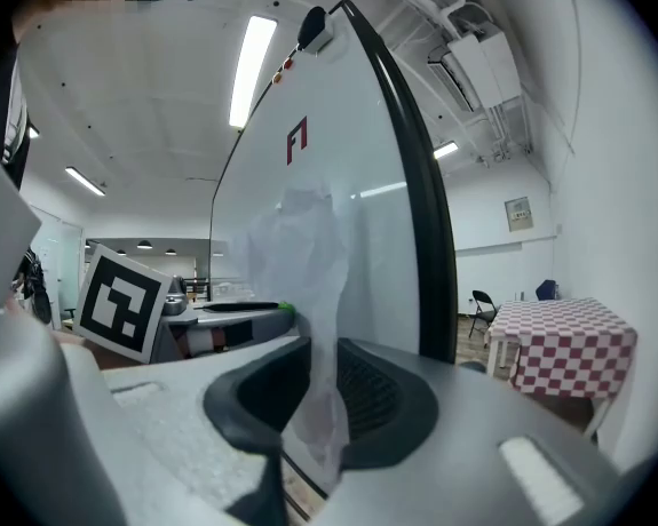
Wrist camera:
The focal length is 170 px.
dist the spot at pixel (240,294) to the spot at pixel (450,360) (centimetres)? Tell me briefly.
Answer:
It's about 39.4 centimeters.
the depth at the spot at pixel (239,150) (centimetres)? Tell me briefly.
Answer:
I'd say 47.9 centimeters.
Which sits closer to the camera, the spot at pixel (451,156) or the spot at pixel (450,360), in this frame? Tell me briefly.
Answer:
The spot at pixel (450,360), by the look of it.
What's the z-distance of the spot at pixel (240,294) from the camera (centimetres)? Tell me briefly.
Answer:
Depth: 36.8 centimeters.
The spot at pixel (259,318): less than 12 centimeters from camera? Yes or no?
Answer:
No.
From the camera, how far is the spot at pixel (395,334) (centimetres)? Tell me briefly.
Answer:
Around 10.8 centimeters.
